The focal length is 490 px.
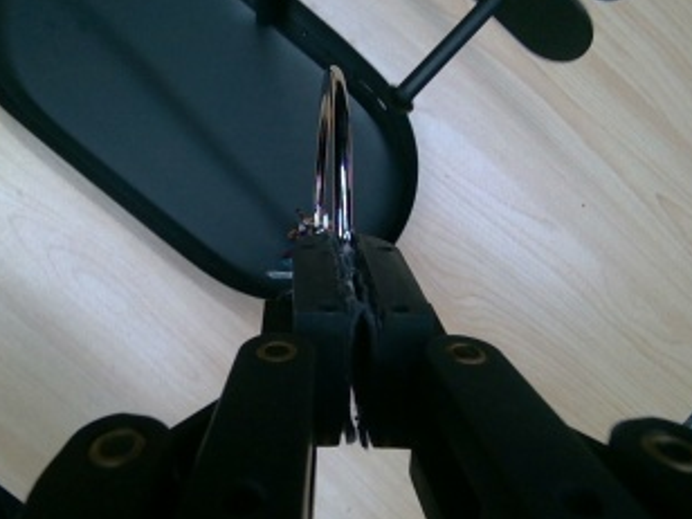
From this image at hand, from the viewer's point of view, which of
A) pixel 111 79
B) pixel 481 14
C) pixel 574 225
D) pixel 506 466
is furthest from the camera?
pixel 574 225

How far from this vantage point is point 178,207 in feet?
0.982

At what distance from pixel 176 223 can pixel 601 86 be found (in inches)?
11.55

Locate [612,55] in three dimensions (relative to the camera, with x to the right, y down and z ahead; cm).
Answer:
(17.6, -13.6, 33.9)

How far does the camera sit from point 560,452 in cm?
5.5

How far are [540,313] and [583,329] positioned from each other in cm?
3.3

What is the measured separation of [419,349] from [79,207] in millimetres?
281

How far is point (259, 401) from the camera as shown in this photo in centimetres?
6.2

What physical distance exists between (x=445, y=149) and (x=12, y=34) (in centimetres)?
27.9

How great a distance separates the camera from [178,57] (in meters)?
0.293

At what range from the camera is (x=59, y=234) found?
0.955 ft

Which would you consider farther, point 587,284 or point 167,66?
point 587,284

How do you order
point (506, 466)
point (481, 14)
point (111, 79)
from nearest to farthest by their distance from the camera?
point (506, 466)
point (481, 14)
point (111, 79)

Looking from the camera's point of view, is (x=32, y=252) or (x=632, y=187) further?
(x=632, y=187)

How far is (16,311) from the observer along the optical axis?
290mm

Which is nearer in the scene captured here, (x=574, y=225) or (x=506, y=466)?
(x=506, y=466)

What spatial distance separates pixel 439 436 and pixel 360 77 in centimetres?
27.3

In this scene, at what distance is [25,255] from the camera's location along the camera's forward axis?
0.947ft

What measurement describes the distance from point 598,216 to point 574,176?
0.032 meters

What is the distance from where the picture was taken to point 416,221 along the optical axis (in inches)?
12.79

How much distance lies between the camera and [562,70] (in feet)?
1.097

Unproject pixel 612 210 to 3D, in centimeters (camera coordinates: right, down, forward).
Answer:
(17.8, -3.3, 34.5)

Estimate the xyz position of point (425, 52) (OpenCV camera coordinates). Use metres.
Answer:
(0.051, -0.133, 0.319)
